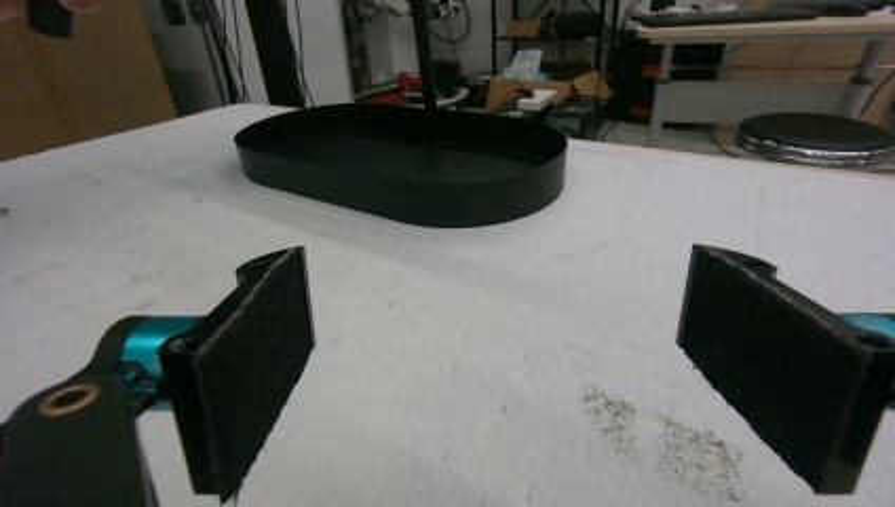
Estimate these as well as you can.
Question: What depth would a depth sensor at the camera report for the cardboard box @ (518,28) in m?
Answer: 2.868

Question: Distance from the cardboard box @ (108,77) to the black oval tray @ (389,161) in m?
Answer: 1.516

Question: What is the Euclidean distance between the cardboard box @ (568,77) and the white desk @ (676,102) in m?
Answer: 1.082

